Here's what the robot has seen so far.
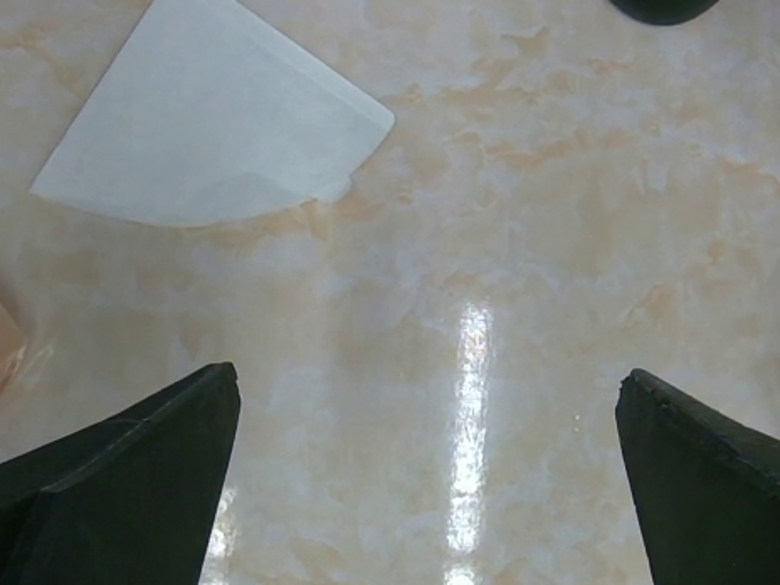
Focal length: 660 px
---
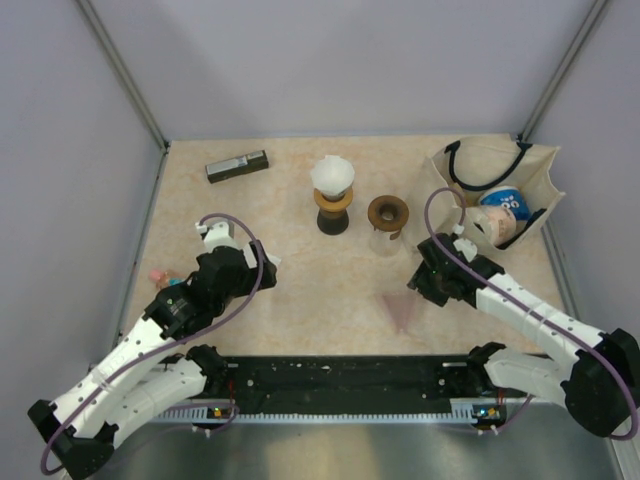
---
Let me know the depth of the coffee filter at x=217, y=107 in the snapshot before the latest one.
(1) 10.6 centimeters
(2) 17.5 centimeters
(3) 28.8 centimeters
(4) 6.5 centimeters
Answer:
3
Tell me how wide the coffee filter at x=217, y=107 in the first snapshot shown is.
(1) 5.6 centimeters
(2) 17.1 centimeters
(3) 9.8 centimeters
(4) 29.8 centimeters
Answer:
3
